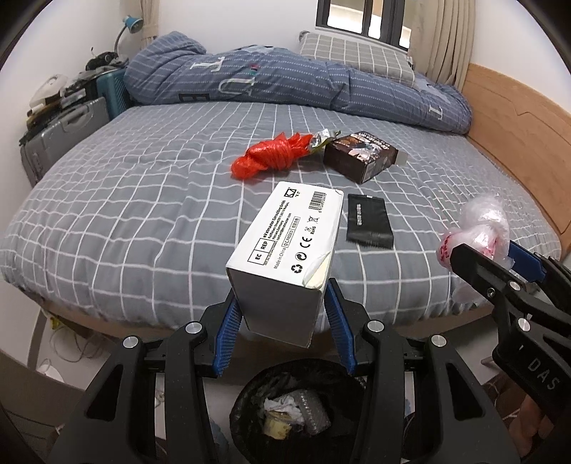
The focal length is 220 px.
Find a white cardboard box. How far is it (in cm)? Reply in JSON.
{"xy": [286, 257], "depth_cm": 8.6}
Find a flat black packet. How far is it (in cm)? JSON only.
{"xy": [369, 221], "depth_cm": 27.6}
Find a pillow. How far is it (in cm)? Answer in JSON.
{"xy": [357, 57], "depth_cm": 78.6}
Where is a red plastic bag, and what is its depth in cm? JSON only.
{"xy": [271, 159], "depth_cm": 33.3}
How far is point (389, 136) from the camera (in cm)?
65.6
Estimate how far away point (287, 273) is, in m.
0.08
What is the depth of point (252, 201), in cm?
29.4
